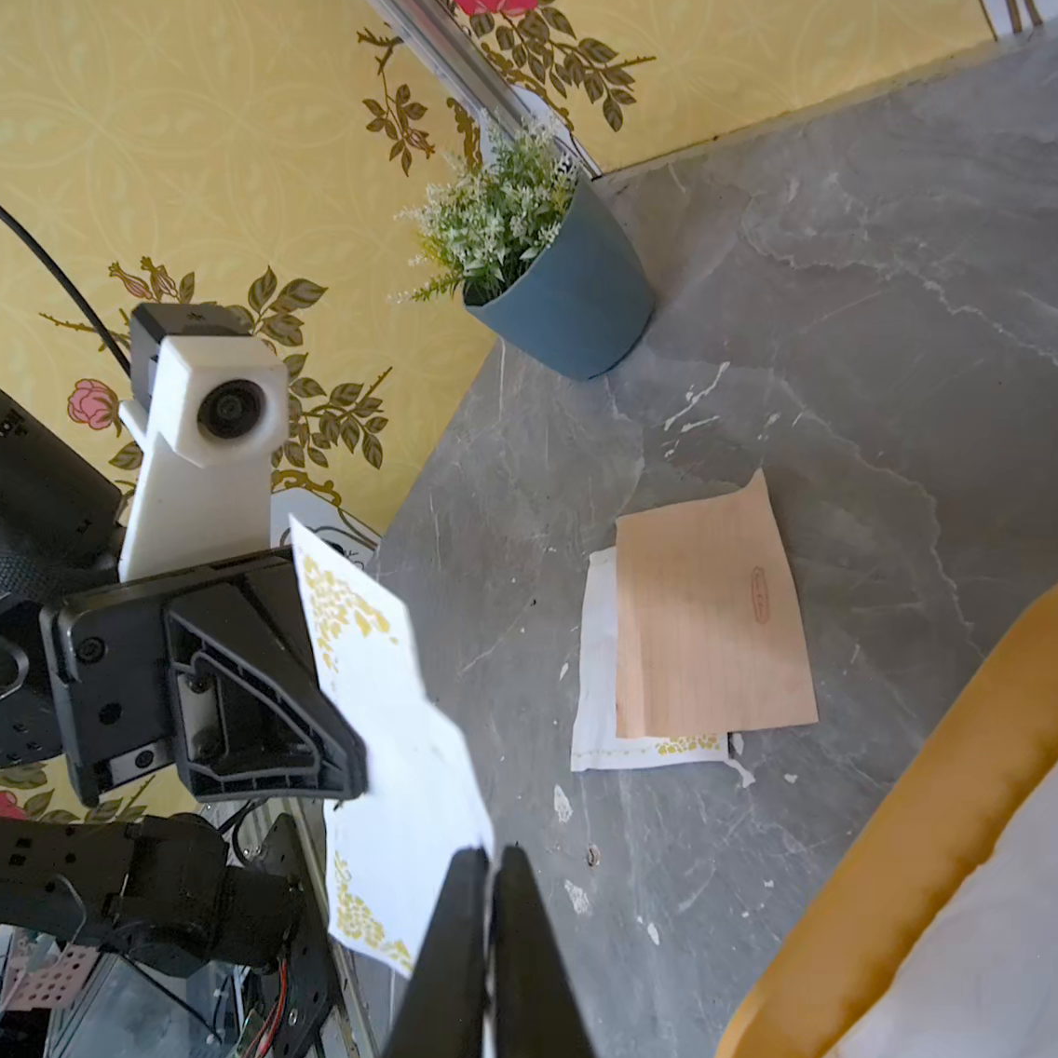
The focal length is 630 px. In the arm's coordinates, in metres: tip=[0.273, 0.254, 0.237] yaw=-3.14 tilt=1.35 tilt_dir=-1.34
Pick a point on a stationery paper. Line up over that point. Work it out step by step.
Stationery paper: at (395, 835)
Going straight down, the gripper lands at: (949, 1052)
Gap right in the image: about -0.064 m
Gap up in the image: about 0.031 m
Image right, in the arm's axes = (cos(yaw), sin(yaw)) = (cos(-3.14), sin(-3.14)) = (-1.000, -0.002)
Image up, in the arm's axes = (-sin(yaw), cos(yaw)) = (0.002, -1.000)
Move = gap right * image right + gap up * image up = -0.064 * (-1.000, -0.002) + 0.031 * (0.002, -1.000) = (0.064, -0.031) m
Goal = tip + move = (0.273, 0.254) + (0.064, -0.031) = (0.337, 0.223) m
Distance to move = sqrt(0.064^2 + (-0.031)^2) = 0.071 m
Lined up already (within 0.02 m)? 0.071 >= 0.02, so no
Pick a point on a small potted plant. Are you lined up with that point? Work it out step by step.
Small potted plant: at (520, 234)
Going straight down, the gripper lands at: (949, 1052)
Gap right in the image: about -0.038 m
Gap up in the image: about 0.432 m
Image right, in the arm's axes = (cos(yaw), sin(yaw)) = (cos(-3.14), sin(-3.14)) = (-1.000, -0.002)
Image up, in the arm's axes = (-sin(yaw), cos(yaw)) = (0.002, -1.000)
Move = gap right * image right + gap up * image up = -0.038 * (-1.000, -0.002) + 0.432 * (0.002, -1.000) = (0.039, -0.432) m
Goal = tip + move = (0.273, 0.254) + (0.039, -0.432) = (0.312, -0.178) m
Distance to move = sqrt(0.039^2 + (-0.432)^2) = 0.434 m
Lined up (within 0.02 m)? 0.434 >= 0.02, so no
